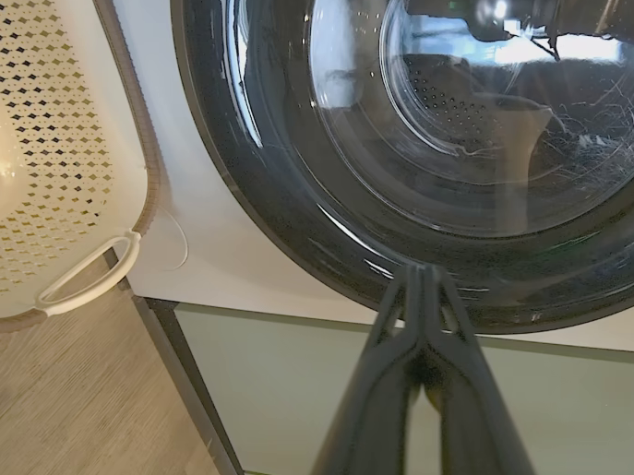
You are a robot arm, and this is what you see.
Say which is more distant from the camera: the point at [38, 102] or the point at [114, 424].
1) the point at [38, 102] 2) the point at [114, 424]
2) the point at [114, 424]
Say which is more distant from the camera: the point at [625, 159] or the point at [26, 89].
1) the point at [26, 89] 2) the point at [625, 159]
1) the point at [26, 89]
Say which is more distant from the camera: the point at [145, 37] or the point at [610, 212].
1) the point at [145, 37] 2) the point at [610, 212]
1) the point at [145, 37]
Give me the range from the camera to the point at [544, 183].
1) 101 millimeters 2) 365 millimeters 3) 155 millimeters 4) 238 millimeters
2) 365 millimeters
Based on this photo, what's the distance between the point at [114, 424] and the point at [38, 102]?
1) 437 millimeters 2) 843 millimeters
1) 437 millimeters
